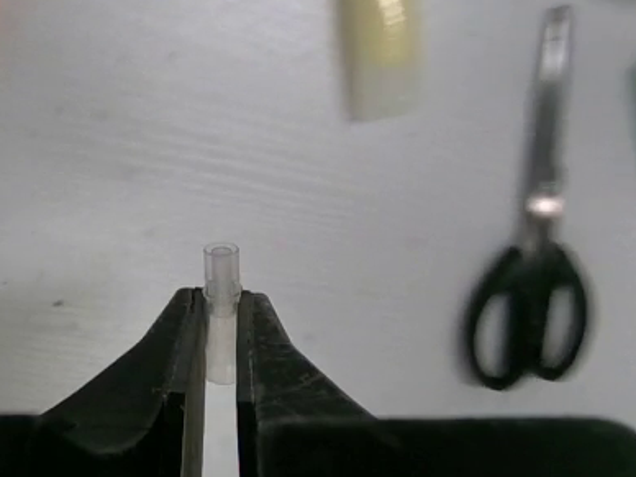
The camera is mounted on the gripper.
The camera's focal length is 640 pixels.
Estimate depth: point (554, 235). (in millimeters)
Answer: ~284 millimeters
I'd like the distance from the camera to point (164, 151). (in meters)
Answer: ~0.205 meters
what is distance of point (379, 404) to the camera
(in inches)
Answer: ~10.5 inches
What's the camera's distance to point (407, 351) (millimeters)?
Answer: ~266 millimeters
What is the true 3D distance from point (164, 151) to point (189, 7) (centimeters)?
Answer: ~4.6 centimeters
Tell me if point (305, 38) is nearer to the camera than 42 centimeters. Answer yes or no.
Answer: yes
